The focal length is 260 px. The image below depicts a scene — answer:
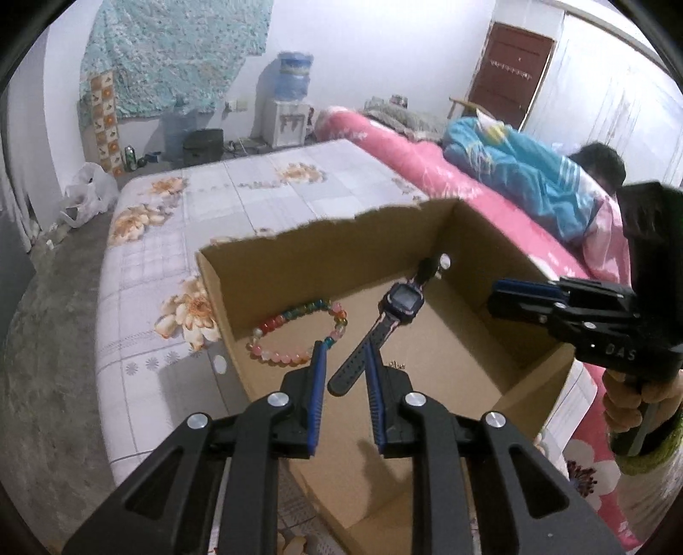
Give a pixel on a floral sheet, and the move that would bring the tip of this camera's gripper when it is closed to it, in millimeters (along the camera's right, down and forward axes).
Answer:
[255,188], offset (-155, -215, 301)

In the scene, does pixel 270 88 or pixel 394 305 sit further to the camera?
pixel 270 88

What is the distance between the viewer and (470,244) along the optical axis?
0.300 metres

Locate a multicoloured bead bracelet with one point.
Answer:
(268, 326)

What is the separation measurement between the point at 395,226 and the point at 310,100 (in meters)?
1.991

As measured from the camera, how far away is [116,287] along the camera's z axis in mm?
238

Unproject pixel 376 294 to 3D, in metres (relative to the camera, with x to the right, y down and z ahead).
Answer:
(0.041, 0.008, 0.309)

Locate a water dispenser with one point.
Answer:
(290, 115)

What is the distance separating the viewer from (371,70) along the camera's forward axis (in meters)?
1.618

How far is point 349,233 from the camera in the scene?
0.231m

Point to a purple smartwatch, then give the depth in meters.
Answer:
(404, 297), 0.296 meters

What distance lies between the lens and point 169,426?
0.168 m

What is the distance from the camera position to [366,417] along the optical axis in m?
0.214

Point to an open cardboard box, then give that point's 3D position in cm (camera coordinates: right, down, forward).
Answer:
(324,238), at (-1.5, -4.1, 21.8)

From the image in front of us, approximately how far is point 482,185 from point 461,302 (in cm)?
47.1

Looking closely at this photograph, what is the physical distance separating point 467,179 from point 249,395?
704 millimetres

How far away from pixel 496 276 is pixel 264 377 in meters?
0.281

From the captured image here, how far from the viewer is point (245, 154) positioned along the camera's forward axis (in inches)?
61.41

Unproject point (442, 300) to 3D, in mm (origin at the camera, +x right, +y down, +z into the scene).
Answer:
(132, 16, 326)

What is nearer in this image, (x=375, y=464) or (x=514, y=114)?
(x=375, y=464)

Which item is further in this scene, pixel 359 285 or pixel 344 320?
pixel 359 285

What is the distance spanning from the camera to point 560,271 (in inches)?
16.18
